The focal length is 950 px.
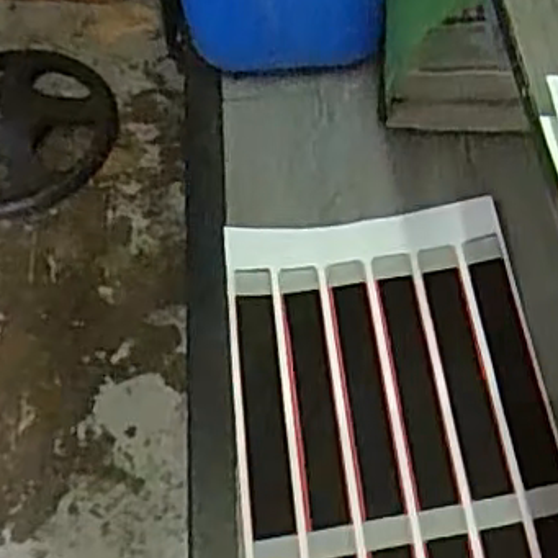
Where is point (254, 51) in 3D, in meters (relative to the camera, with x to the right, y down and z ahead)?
(-0.022, -0.207, 0.861)

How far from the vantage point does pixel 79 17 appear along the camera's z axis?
208.9 cm

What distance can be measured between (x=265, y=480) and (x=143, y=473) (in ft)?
2.96

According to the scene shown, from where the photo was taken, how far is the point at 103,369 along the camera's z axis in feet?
5.28

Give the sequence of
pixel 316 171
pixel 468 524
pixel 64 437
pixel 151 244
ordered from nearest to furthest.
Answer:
pixel 468 524 < pixel 316 171 < pixel 64 437 < pixel 151 244

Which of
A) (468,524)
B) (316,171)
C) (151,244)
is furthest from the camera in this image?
(151,244)

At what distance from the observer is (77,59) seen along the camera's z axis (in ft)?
6.72

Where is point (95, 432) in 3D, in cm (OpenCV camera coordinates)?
(-27.7, 23.5, 155.1)

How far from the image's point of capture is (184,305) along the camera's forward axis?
1.65m

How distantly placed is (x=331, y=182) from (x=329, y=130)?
4.5 cm

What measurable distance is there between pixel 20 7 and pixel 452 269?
1.70 meters

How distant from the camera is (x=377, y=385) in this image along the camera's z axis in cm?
66.7

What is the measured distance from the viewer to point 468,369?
2.173 ft

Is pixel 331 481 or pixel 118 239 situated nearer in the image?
pixel 331 481

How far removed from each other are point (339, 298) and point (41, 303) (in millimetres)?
1103

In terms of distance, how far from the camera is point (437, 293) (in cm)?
69.3

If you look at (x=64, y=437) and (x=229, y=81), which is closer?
(x=229, y=81)

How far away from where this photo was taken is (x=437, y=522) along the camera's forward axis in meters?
0.60

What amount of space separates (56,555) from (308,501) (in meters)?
0.94

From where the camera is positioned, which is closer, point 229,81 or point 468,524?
point 468,524

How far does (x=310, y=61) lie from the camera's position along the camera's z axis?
827mm

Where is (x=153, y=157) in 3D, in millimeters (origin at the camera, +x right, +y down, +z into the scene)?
(-236, -233, 1848)

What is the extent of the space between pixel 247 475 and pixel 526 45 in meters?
0.35
